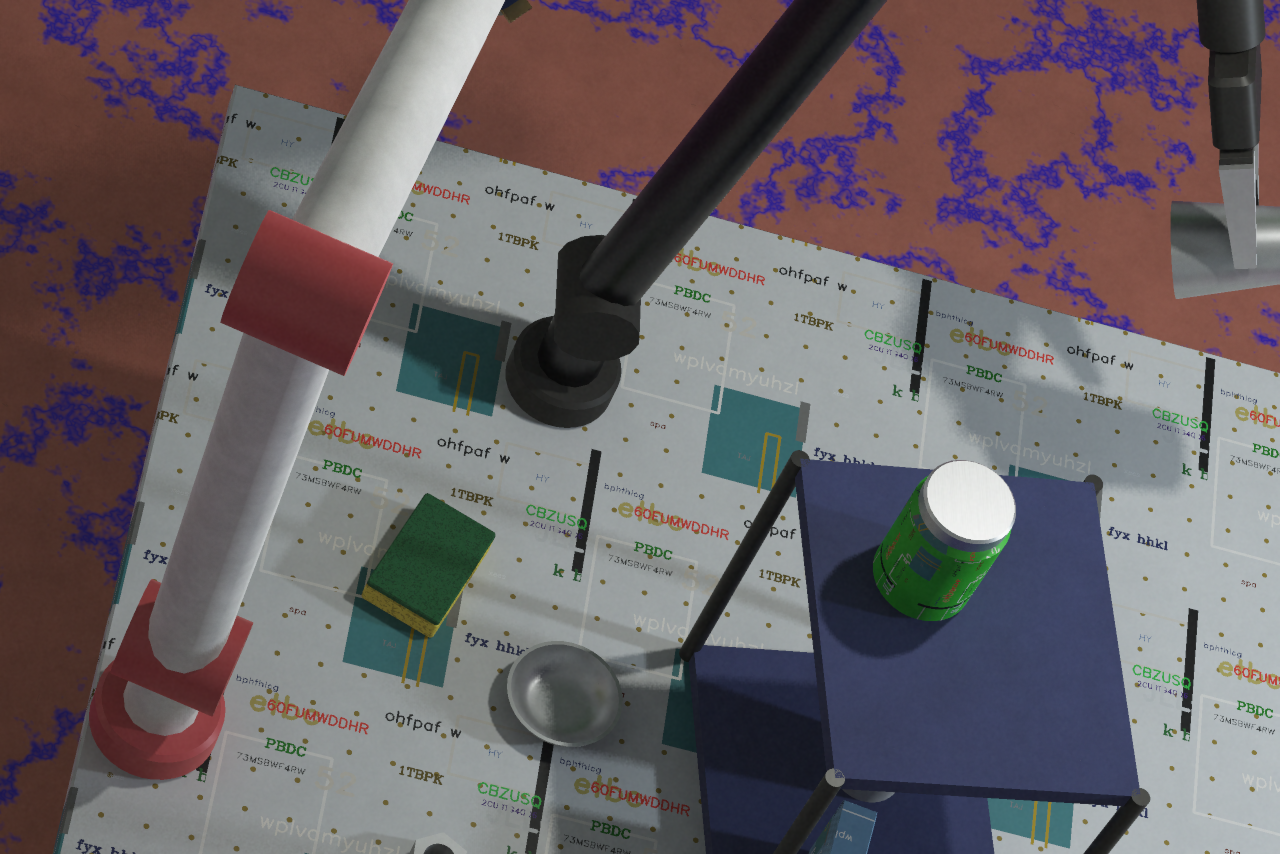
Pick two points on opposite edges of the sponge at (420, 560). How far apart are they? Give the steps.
Actual size ≈ 6.4 cm
Edge pixels: (393, 542), (463, 588)
Size in the image = √((463 − 393)² + (588 − 542)²) = 84 px
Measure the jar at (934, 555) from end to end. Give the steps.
Actual size ≈ 12.3 cm
Edge pixels: (898, 610), (991, 470)
Size in the image = √((991 − 898)² + (610 − 470)²) = 168 px
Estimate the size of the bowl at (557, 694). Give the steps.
Actual size ≈ 8.6 cm
Edge pixels: (508, 694), (621, 694)
Size in the image = 621 − 508 = 113 px
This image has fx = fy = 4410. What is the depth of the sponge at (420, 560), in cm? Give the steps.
Distance = focal length × actual size / size in the image = 4410 × 6.4 / 84 = 336.0 cm
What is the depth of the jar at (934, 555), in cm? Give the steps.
Distance = focal length × actual size / size in the image = 4410 × 12.3 / 168 = 322.9 cm
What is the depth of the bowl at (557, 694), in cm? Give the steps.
Distance = focal length × actual size / size in the image = 4410 × 8.6 / 113 = 335.6 cm
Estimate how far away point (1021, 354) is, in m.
3.626
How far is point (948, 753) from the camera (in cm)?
305.0
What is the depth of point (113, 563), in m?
4.049
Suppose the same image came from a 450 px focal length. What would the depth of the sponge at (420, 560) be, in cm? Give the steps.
Distance = focal length × actual size / size in the image = 450 × 6.4 / 84 = 34.3 cm
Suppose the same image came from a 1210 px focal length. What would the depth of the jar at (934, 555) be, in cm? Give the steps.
Distance = focal length × actual size / size in the image = 1210 × 12.3 / 168 = 88.6 cm
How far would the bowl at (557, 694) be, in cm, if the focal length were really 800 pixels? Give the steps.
Distance = focal length × actual size / size in the image = 800 × 8.6 / 113 = 60.9 cm
